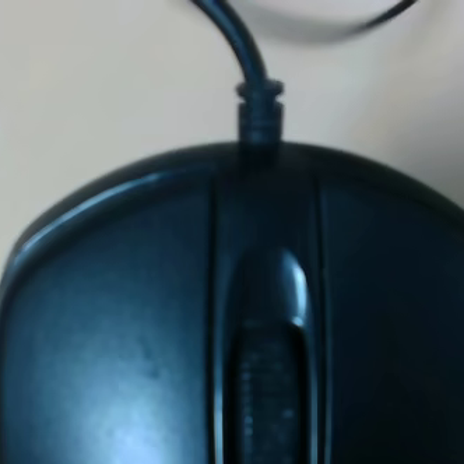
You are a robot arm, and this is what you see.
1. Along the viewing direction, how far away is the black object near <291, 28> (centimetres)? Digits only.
25.6
